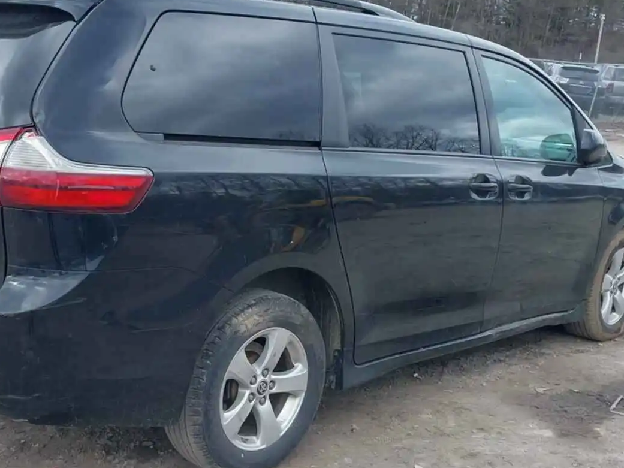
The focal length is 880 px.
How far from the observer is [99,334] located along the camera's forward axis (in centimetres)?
283

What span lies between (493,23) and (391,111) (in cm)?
6865

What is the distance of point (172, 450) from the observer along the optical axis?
12.0ft

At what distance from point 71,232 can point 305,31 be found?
1.42 metres

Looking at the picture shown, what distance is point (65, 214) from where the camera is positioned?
2.71 m

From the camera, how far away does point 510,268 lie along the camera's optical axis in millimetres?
4651

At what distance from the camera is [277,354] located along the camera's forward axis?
3451mm

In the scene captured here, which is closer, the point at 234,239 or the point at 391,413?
the point at 234,239

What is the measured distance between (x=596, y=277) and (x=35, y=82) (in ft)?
12.6

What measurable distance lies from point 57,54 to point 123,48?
23cm

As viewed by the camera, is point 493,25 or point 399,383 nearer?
point 399,383

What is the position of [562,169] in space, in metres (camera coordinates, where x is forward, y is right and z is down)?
(5.01, 1.37, -0.35)

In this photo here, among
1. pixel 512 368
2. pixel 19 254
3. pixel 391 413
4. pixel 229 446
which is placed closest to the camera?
pixel 19 254

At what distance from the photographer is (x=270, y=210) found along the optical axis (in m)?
3.24

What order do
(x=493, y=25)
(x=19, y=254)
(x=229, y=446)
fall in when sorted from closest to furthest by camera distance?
(x=19, y=254), (x=229, y=446), (x=493, y=25)

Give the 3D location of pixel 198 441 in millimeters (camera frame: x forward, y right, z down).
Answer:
(3193, -418, 768)

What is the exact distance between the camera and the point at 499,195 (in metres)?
4.44

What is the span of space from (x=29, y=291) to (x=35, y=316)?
3.3 inches

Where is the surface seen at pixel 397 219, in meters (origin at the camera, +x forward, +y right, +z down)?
(3.85, 0.37, -0.06)

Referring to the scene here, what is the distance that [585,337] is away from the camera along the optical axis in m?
5.70

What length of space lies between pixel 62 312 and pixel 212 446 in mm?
850

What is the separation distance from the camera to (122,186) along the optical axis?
9.16 ft

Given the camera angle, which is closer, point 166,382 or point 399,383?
point 166,382
